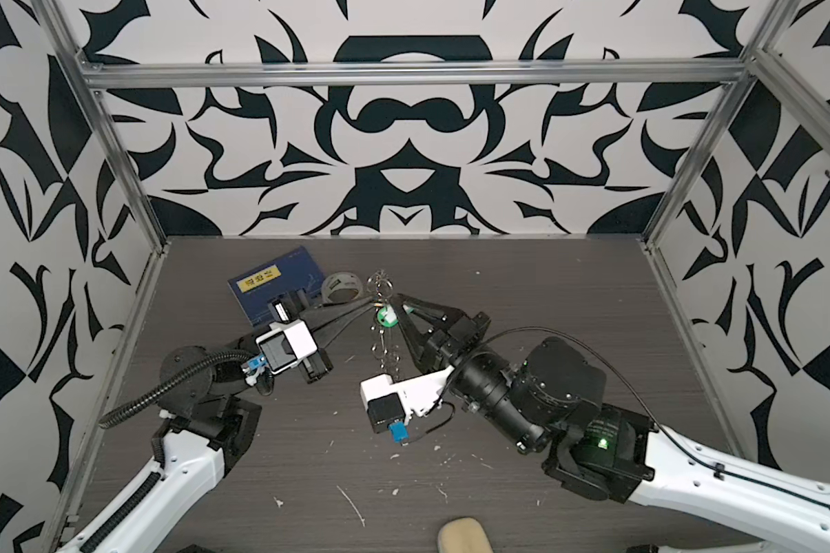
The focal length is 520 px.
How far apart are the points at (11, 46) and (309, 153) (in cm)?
51.7
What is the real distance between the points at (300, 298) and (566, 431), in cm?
31.1
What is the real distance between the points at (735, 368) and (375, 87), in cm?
87.0
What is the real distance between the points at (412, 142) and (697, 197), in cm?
62.4
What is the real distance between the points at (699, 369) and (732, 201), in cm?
33.5
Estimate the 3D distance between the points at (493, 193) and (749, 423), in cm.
66.8
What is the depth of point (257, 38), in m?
0.910
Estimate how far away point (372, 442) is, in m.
0.918
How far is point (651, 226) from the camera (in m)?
1.238
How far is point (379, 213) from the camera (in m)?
1.225
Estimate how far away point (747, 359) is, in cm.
96.3
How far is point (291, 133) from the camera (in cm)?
106.3
